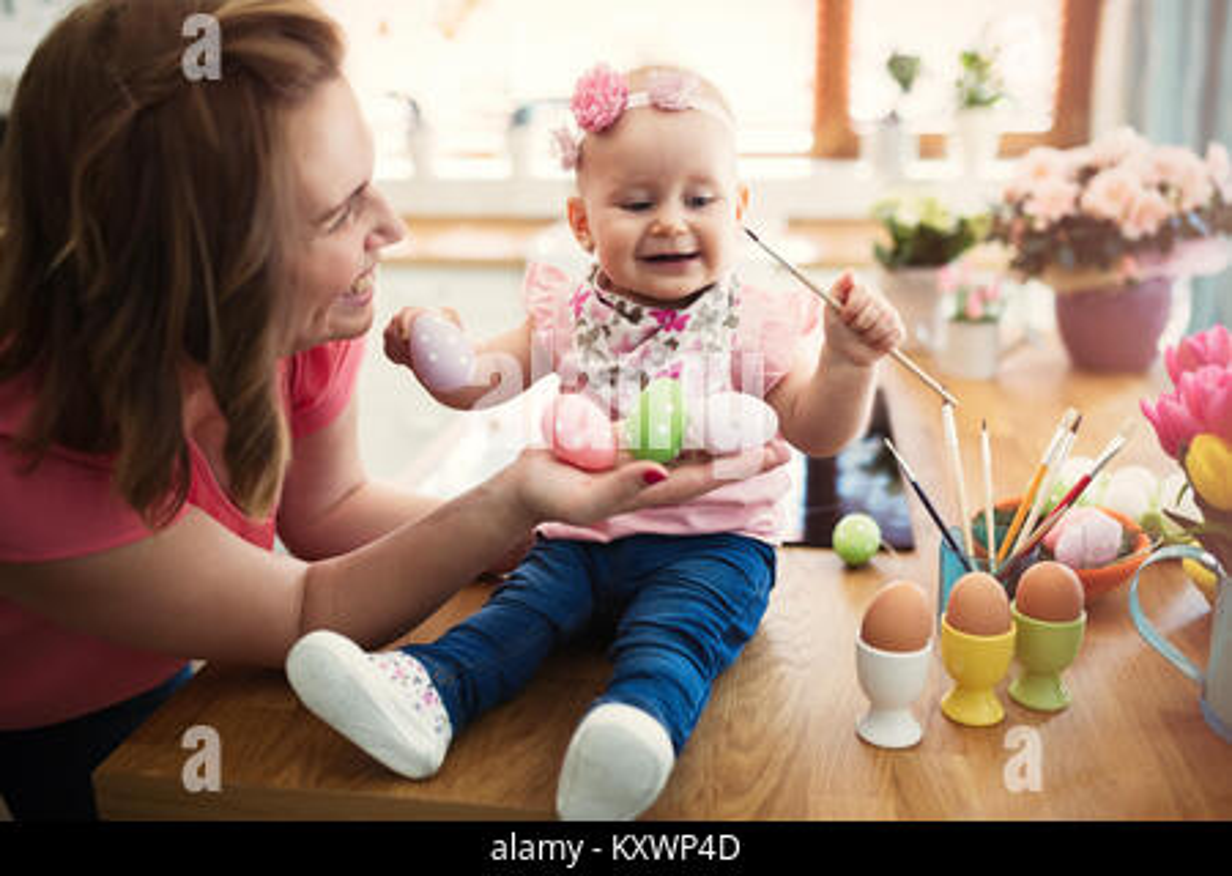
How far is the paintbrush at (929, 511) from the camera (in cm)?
88.4
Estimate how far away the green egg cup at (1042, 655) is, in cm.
80.7
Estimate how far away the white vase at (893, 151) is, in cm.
231.2
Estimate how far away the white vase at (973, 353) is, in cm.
175.8
